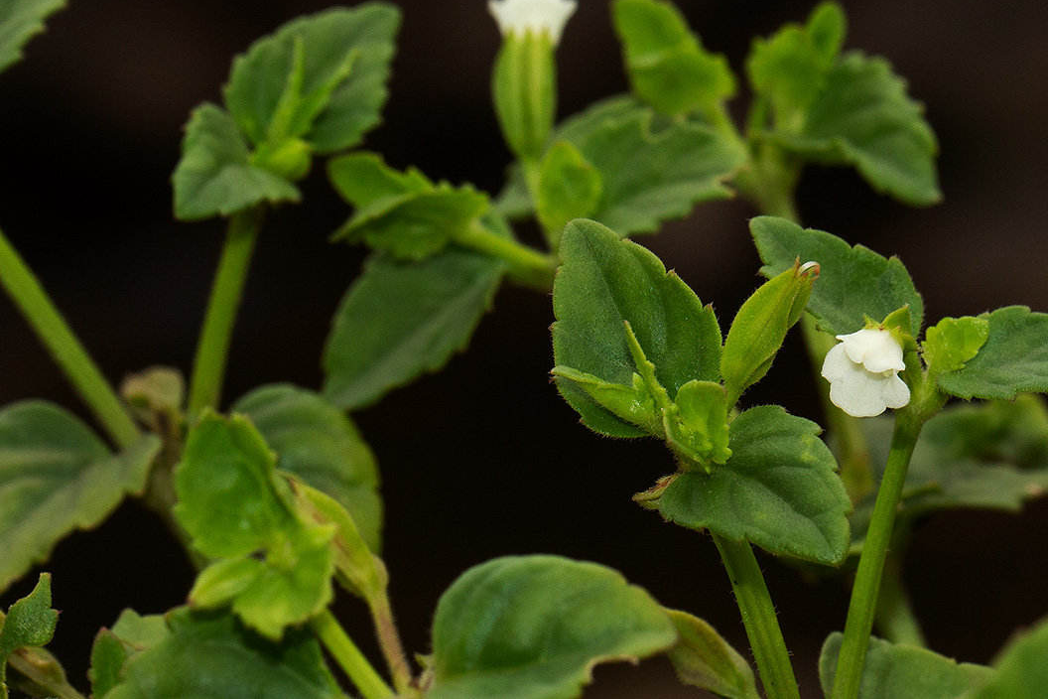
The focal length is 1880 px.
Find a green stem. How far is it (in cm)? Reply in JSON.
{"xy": [222, 310], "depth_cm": 17.0}
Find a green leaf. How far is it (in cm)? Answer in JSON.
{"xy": [620, 300], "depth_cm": 12.7}
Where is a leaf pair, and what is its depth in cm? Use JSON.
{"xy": [678, 387], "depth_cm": 12.7}
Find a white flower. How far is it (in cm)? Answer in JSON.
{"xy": [865, 372], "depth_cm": 12.2}
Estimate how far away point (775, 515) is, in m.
0.117
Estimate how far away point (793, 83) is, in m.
0.182
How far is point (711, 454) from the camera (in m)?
0.123
